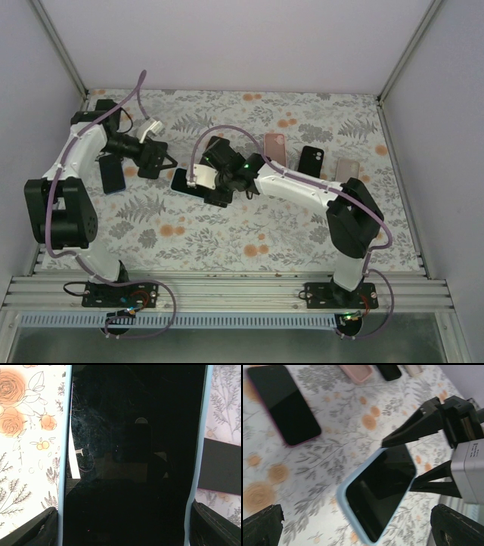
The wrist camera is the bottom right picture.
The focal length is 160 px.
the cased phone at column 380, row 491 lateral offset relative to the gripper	3 centimeters right
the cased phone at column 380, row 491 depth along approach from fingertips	8 centimeters
